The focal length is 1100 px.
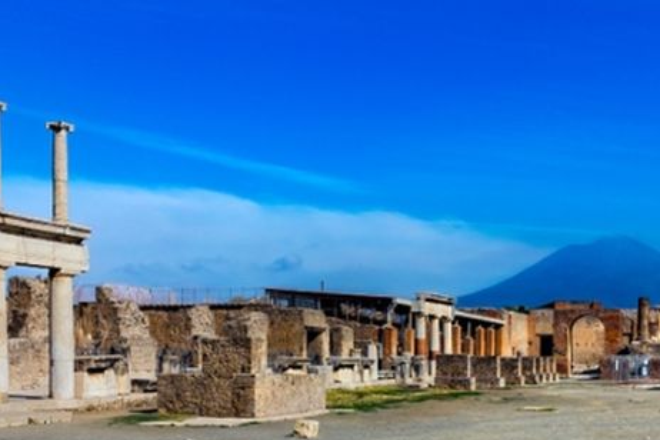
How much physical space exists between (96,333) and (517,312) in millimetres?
44605

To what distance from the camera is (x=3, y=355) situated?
25.0 meters

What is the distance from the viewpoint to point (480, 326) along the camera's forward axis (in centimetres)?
7278

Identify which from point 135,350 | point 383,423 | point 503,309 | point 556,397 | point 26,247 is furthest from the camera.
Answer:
point 503,309

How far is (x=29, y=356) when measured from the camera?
35880 millimetres

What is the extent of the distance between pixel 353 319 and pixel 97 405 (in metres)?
32.5

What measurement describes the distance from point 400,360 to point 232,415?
24355mm

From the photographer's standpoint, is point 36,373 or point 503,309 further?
point 503,309

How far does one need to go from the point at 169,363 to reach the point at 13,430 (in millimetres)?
17004

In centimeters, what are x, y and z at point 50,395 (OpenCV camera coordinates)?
(-696, 436, 2704)

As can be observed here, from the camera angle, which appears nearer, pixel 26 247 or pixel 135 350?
pixel 26 247

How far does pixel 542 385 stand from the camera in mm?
44063

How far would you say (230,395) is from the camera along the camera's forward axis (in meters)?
21.3

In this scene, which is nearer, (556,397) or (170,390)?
(170,390)

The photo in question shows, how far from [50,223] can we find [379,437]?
12910mm

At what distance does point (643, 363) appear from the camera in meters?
45.8

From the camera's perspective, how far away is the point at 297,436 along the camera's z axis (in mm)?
17078

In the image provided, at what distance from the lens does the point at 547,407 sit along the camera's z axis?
2595 centimetres

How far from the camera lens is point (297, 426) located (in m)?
17.3

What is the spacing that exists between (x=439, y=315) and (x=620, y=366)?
13083 millimetres

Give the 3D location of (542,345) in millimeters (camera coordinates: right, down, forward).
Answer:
(15200, 8994, 80072)

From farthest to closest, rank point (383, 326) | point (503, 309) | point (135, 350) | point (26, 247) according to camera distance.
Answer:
point (503, 309)
point (383, 326)
point (135, 350)
point (26, 247)

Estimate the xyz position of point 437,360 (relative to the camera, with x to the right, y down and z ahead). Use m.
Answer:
(3.92, 5.13, 40.38)
